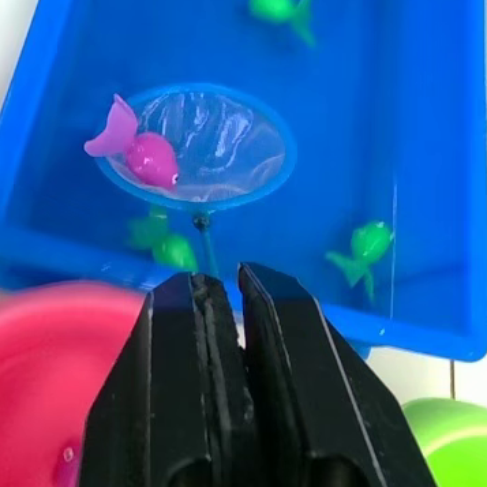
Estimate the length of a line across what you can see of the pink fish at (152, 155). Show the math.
Actual size ~ 3.6 cm
Edge pixels: (106, 126), (178, 172)
Size in pixels = sqrt((178 - 106)**2 + (172 - 126)**2) = 85 px
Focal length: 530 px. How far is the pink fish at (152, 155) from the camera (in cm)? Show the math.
Distance from the camera = focal length * actual size / size in pixels = 530 * 3.6 / 85 = 22.4 cm
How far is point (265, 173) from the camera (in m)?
0.212
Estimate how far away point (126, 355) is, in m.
0.071
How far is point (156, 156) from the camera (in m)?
0.209
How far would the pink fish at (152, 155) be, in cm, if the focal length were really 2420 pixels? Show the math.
Distance from the camera = focal length * actual size / size in pixels = 2420 * 3.6 / 85 = 102.5 cm
